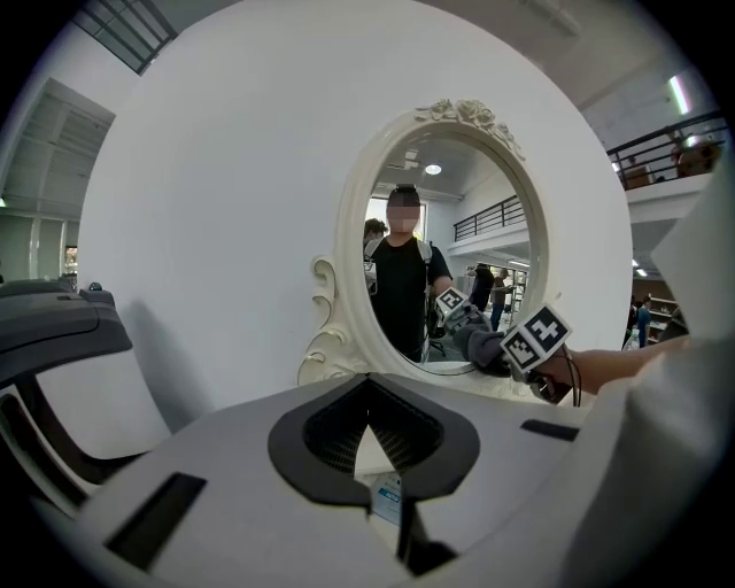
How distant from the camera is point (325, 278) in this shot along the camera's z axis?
29.3cm

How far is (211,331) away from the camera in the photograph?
30.8 centimetres

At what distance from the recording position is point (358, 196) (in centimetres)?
27.6

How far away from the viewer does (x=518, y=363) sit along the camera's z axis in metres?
0.208

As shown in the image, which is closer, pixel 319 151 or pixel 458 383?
pixel 319 151

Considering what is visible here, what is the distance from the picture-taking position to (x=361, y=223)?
0.281 meters

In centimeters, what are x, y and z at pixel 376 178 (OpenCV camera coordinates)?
(1.7, -20.2, 27.6)

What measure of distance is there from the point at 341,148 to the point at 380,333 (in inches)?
13.90

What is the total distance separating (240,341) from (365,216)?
35.4 centimetres

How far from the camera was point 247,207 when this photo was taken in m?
0.276

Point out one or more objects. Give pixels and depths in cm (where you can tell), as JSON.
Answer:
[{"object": "cloth", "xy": [487, 345], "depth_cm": 31.9}, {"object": "mirror", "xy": [448, 229]}]

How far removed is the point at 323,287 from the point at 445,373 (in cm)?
32.1

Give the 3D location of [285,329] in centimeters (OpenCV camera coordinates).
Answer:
(-15.3, 7.1, 30.5)

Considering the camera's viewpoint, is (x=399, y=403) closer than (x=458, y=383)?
Yes

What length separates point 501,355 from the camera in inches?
11.47

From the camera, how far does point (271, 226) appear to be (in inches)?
11.13

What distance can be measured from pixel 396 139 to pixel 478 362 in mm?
500

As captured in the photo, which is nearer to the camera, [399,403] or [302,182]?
[399,403]
